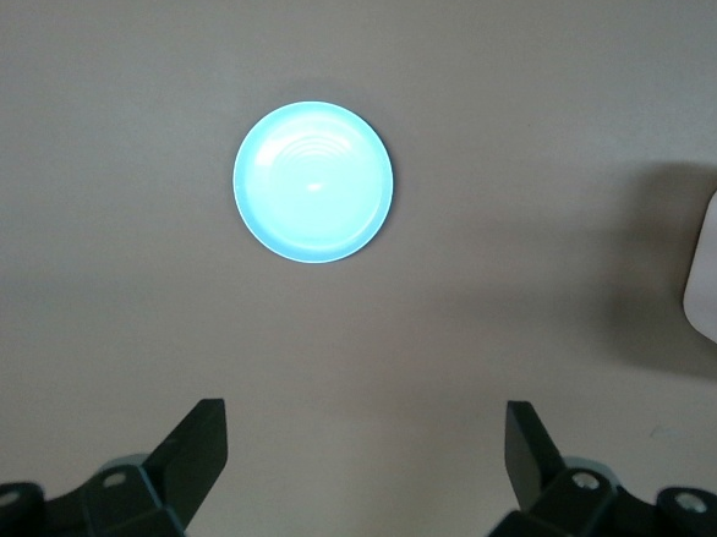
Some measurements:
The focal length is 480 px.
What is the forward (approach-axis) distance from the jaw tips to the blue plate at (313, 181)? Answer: About 16.1 in.
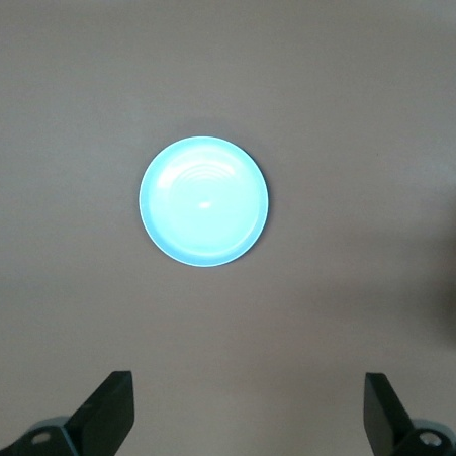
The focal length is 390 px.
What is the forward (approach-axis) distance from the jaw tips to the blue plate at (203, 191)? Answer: About 16.5 in.
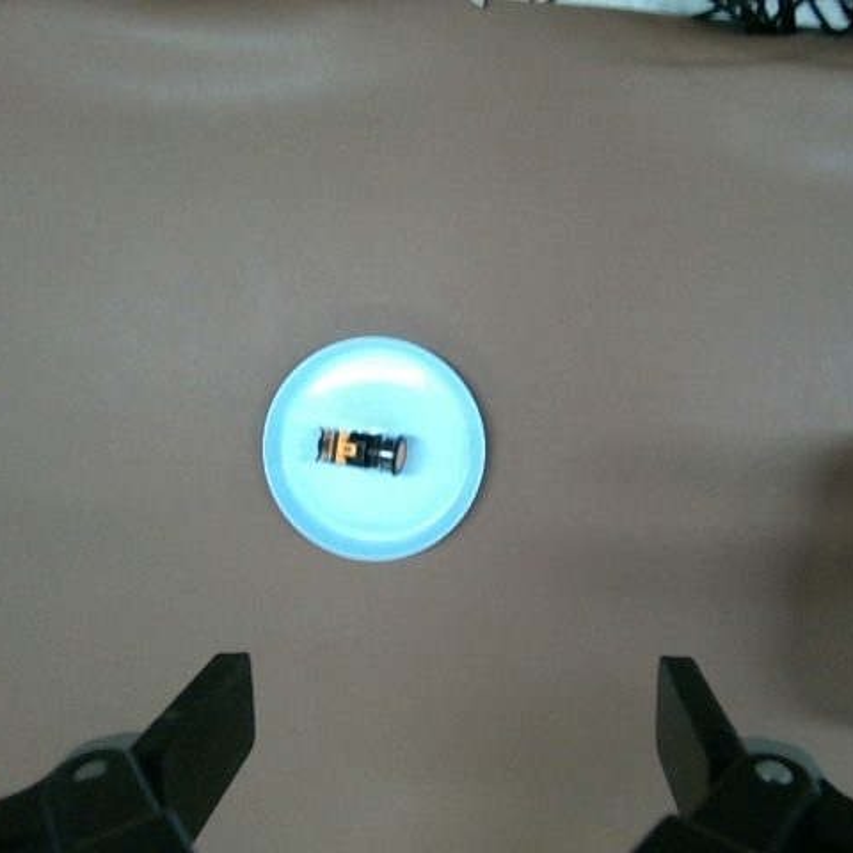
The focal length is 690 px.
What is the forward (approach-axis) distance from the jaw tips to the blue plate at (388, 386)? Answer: About 16.8 in.
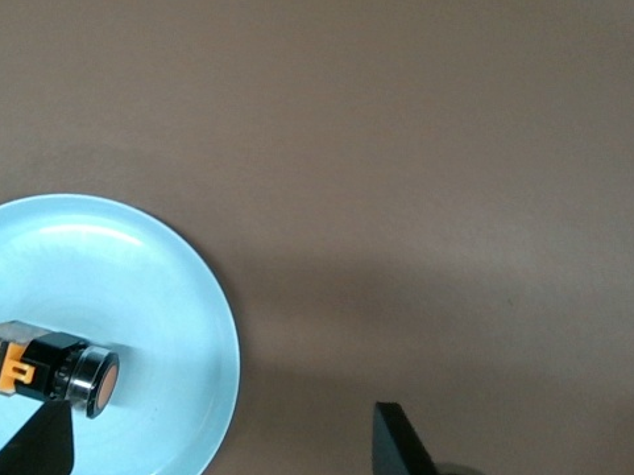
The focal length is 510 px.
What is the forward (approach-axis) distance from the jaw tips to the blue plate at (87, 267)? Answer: About 4.9 in.
